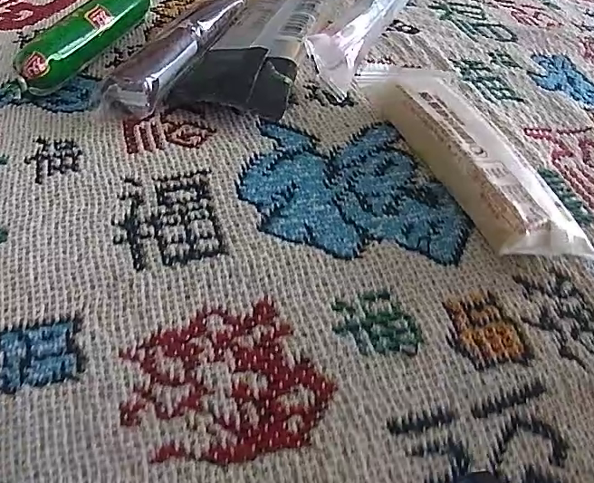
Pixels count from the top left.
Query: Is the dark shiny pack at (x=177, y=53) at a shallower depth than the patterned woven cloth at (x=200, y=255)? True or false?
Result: false
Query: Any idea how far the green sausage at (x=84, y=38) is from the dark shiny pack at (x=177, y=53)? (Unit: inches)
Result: 1.6
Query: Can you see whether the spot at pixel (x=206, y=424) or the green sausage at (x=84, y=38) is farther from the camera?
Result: green sausage at (x=84, y=38)
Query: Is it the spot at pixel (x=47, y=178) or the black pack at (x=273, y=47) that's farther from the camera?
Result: black pack at (x=273, y=47)
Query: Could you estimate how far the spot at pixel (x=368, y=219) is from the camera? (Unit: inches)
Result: 6.6
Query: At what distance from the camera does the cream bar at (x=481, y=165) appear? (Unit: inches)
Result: 6.6
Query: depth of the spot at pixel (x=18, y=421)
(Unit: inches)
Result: 4.3
